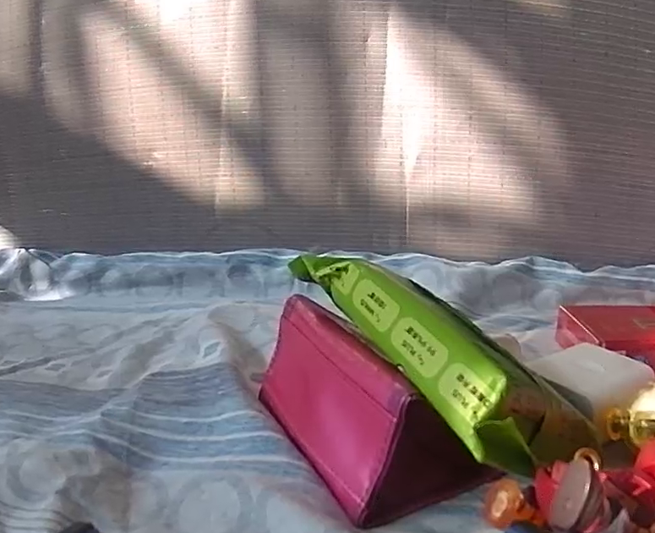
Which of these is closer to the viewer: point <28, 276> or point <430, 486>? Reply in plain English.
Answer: Point <430, 486> is in front.
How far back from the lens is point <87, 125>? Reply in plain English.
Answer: Roughly 459 millimeters.
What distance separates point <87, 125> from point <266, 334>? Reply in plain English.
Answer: approx 242 millimeters
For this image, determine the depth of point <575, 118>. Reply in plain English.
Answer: 426 millimeters from the camera.
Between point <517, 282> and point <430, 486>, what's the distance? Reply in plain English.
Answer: approx 248 millimeters
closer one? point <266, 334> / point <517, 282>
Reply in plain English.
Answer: Point <266, 334> is closer to the camera.
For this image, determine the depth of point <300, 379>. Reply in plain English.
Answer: The camera is 248 millimeters from point <300, 379>.
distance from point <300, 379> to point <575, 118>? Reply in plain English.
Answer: The distance is about 304 millimeters.
